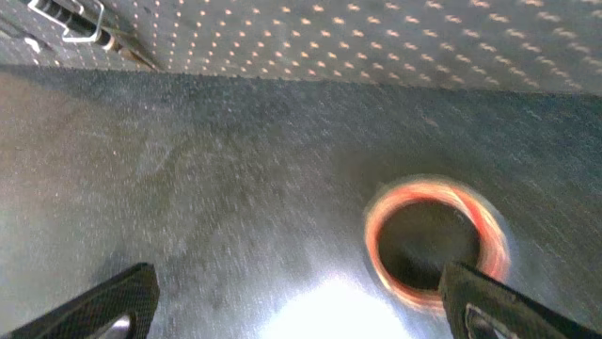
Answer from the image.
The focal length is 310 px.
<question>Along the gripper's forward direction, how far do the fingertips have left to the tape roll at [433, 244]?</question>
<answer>114 mm</answer>
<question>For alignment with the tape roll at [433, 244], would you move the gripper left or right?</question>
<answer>right</answer>
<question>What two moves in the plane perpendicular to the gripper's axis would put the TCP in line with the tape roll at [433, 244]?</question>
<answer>right: 102 mm, then down: 89 mm</answer>
